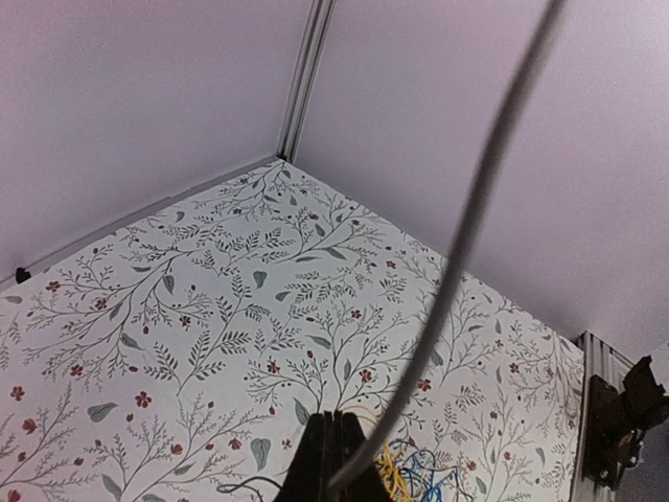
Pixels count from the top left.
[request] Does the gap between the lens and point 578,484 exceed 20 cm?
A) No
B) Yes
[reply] B
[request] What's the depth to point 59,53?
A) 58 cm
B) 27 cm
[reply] B
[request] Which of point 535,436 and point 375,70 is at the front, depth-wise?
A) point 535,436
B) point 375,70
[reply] A
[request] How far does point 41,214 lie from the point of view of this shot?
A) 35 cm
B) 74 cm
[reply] A
